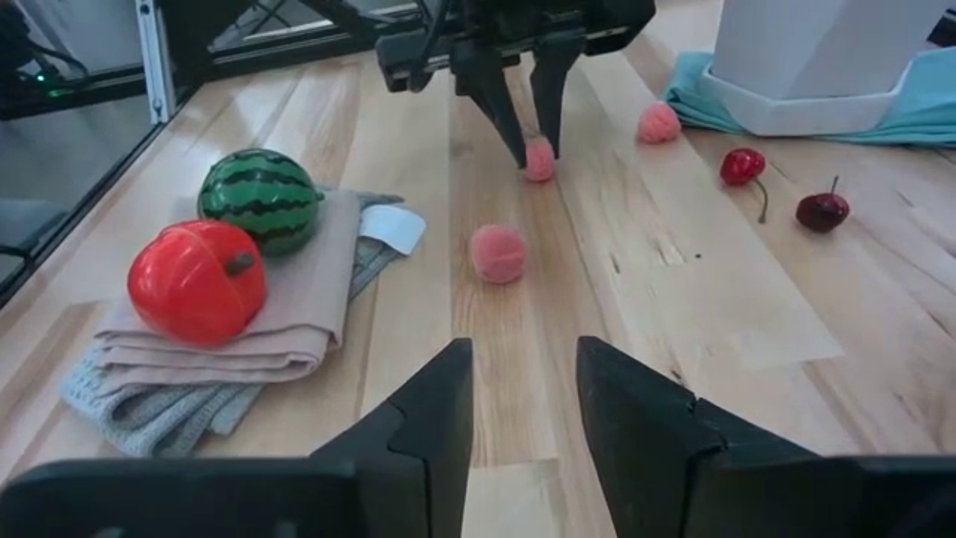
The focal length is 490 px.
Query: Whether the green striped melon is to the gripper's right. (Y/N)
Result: N.
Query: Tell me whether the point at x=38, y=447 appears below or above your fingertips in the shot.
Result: Below.
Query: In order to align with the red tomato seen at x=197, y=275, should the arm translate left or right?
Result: Left.
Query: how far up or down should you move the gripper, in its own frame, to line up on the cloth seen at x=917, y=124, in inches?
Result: 1.5 inches up.
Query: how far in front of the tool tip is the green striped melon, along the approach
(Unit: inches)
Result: 6.0 inches.
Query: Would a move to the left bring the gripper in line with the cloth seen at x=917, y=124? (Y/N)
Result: N.
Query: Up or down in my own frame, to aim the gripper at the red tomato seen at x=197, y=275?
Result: Down.
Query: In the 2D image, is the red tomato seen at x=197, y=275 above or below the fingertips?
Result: Above.
